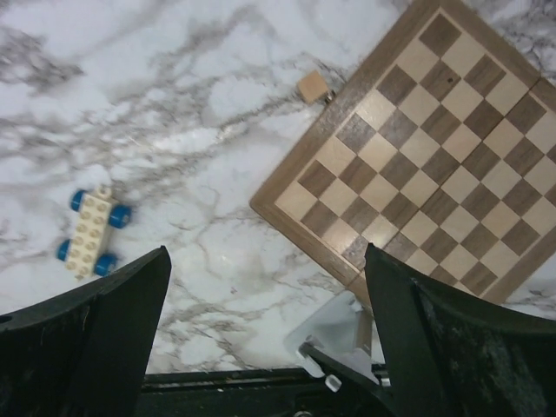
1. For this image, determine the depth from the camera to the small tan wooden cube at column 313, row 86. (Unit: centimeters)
Estimated at 34.5 centimeters.
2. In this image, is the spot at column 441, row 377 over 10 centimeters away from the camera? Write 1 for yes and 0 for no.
0
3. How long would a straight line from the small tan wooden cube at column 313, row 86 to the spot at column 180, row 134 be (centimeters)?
I'd say 15.7 centimeters.
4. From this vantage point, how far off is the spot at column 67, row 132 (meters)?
Roughly 0.391 meters from the viewpoint.
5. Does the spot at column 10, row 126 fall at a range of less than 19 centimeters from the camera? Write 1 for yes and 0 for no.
0
